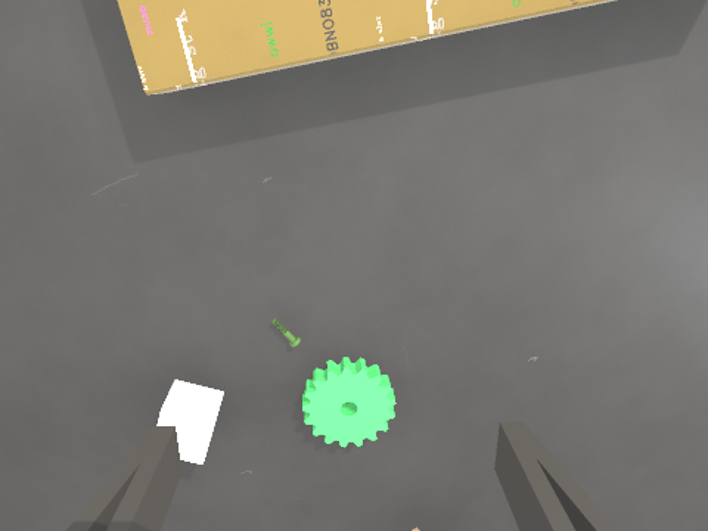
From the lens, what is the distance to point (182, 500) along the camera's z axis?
0.936 ft

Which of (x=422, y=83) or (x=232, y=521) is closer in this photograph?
(x=422, y=83)

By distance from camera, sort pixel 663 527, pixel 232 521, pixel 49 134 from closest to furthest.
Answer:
1. pixel 49 134
2. pixel 232 521
3. pixel 663 527

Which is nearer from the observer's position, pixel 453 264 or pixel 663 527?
pixel 453 264

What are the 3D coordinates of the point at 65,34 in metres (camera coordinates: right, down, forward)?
(-0.115, -0.092, 0.203)

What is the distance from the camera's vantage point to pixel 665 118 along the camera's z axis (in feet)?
0.76

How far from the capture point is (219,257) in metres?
0.24

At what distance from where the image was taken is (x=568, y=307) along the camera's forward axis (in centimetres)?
25.9

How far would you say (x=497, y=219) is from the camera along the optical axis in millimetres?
241

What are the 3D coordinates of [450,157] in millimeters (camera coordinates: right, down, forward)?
(42, -47, 230)

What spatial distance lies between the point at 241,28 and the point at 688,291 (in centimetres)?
23.7

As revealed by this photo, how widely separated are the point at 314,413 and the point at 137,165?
143 mm

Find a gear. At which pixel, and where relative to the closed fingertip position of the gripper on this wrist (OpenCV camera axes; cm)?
[348, 415], offset (0.0, 4.0, 16.0)

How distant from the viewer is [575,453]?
0.952 feet

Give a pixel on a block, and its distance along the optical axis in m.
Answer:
(191, 418), 0.238 m

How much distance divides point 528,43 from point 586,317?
0.434 ft

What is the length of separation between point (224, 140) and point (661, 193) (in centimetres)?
19.7

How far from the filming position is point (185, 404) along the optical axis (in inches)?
9.59

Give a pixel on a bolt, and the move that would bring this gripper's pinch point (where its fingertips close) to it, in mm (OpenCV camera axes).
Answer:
(286,334), offset (-29, -2, 149)

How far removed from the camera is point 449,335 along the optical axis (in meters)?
0.26
